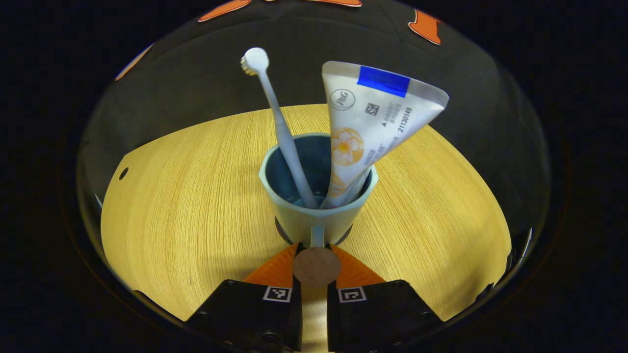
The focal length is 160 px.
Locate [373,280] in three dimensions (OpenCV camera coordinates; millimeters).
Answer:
(38, 71, 72)

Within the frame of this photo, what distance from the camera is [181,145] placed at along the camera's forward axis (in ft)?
1.194

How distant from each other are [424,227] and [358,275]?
22.8 cm

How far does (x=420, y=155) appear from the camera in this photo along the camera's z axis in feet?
1.099

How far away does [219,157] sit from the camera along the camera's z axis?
1.070 ft

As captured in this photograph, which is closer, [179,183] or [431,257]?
[431,257]

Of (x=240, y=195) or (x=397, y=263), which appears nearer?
(x=397, y=263)

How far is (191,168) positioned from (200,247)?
22.5cm

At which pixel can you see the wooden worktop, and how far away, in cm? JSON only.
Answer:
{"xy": [186, 196], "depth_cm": 25.5}

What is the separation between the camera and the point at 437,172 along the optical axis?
0.301 m

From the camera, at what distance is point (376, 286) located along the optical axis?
6.3 cm

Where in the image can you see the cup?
[318, 215]

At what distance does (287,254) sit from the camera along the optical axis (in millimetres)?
109

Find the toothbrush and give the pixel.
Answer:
(279, 125)

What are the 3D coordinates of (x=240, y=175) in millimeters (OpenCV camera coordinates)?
(-146, -7, 293)

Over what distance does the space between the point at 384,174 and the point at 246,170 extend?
283 mm

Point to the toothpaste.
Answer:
[373, 122]

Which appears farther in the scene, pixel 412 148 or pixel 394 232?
pixel 412 148

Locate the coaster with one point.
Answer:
[346, 234]

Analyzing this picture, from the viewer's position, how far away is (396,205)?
0.829 ft

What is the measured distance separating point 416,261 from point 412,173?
20.9 centimetres

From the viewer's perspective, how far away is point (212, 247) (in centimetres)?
19.9
